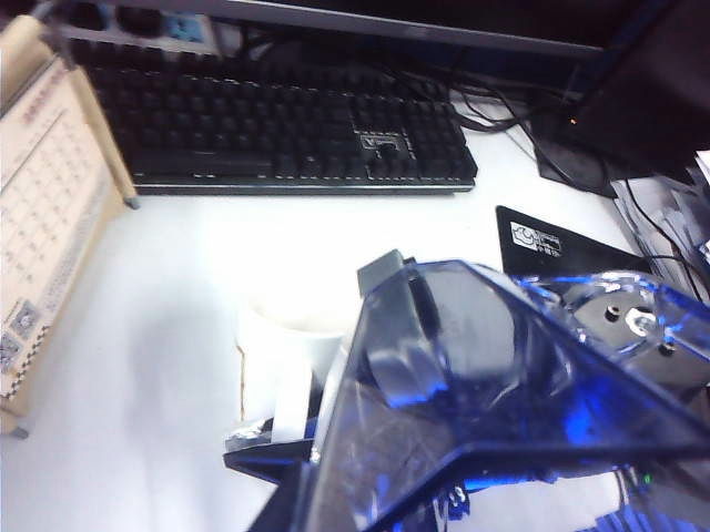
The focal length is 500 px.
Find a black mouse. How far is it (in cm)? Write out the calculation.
Position in the image: (144, 22)
Endpoints: (117, 20), (161, 23)
Size in pixels = sqrt((161 - 117)^2 + (23 - 20)^2) = 44 px
Actual size ≈ 3.9 cm
Distance from the camera = focal length * actual size / size in pixels = 500 * 3.9 / 44 = 44.3 cm
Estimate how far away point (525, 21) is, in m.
0.532
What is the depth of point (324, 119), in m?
0.500
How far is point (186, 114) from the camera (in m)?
0.432
